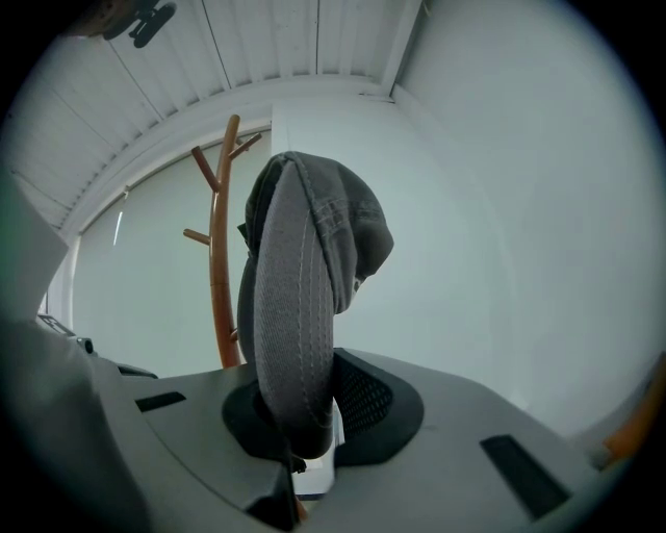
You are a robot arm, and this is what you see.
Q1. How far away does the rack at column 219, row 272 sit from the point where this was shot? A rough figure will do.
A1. about 9 inches

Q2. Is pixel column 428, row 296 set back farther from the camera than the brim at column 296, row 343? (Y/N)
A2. Y

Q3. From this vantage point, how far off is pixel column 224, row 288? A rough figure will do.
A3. about 9 inches

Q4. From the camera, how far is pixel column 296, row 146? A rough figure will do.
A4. about 27 inches

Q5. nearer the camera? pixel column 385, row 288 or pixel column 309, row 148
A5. pixel column 385, row 288

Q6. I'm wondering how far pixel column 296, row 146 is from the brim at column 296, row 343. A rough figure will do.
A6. about 36 inches

